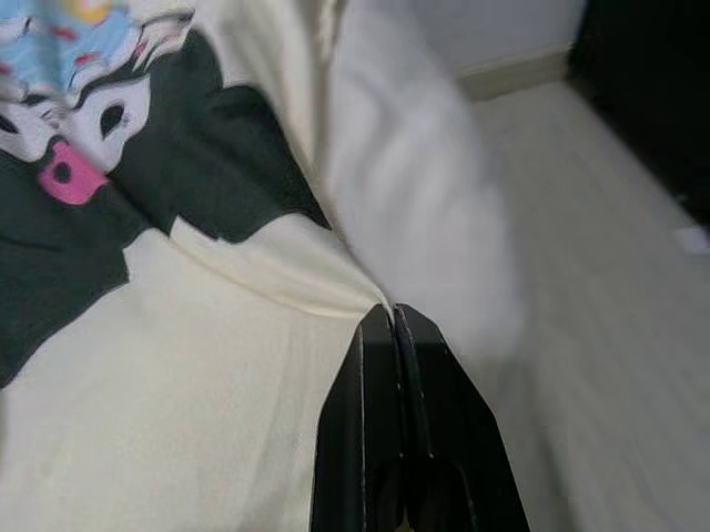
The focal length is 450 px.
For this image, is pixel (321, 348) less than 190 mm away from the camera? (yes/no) yes
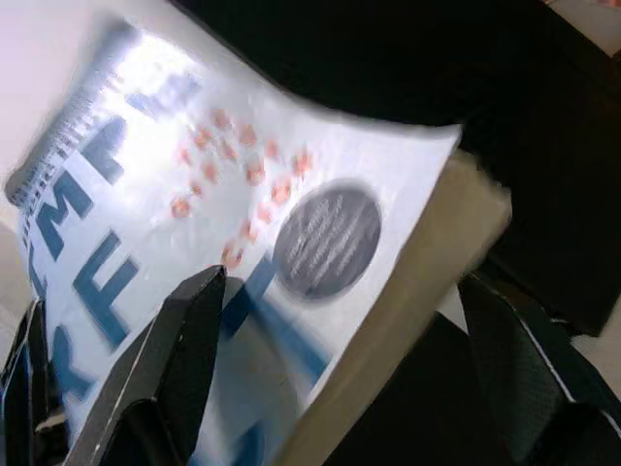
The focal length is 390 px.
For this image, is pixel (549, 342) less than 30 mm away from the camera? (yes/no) no
